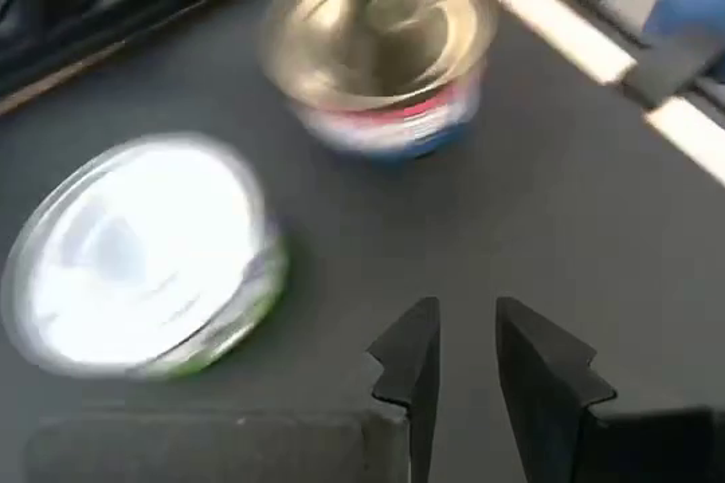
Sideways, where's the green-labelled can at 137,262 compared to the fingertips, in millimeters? 111 millimeters to the left
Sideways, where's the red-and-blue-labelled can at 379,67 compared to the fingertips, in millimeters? 28 millimeters to the left
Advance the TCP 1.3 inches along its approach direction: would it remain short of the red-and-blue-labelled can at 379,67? yes
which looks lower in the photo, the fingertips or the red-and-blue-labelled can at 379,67 the fingertips
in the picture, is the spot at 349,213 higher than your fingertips yes
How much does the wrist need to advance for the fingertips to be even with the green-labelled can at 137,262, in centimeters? 4.1 centimeters
